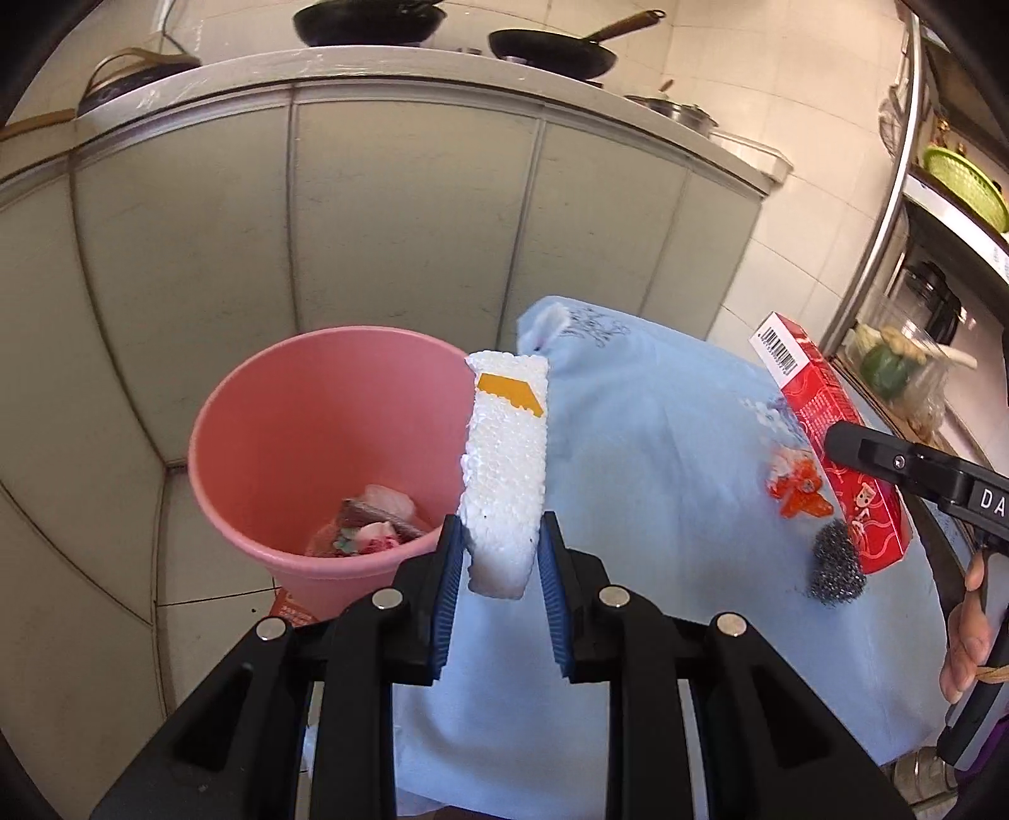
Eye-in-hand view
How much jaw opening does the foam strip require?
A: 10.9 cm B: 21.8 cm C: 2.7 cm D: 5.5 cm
C
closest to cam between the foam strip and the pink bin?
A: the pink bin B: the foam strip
B
